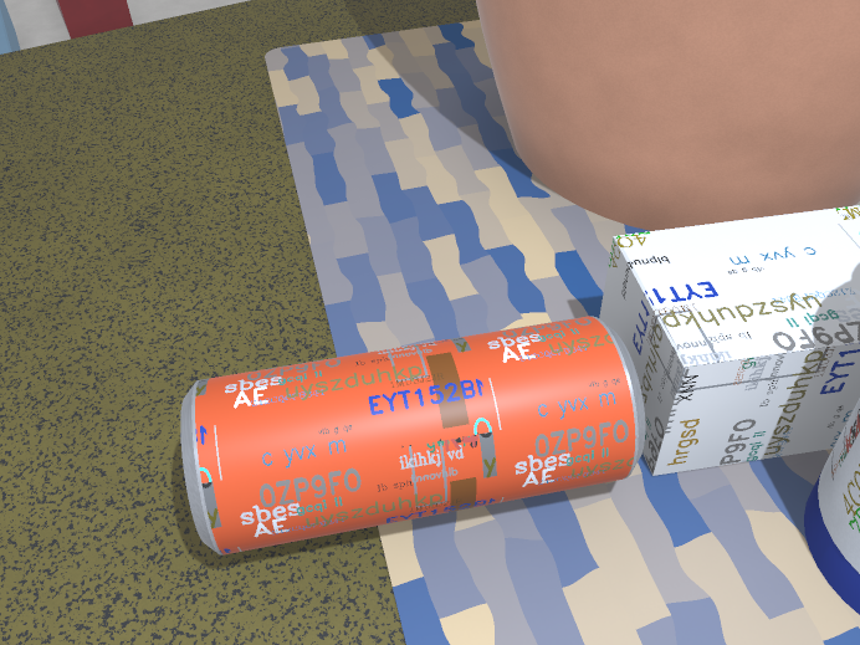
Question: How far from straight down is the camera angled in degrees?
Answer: 46°.

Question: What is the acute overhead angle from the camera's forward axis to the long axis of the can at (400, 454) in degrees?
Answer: 79°.

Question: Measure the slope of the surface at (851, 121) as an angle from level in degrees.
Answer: 77°.

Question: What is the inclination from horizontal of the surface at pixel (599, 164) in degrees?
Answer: 75°.

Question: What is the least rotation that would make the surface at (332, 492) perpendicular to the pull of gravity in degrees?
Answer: 68°.

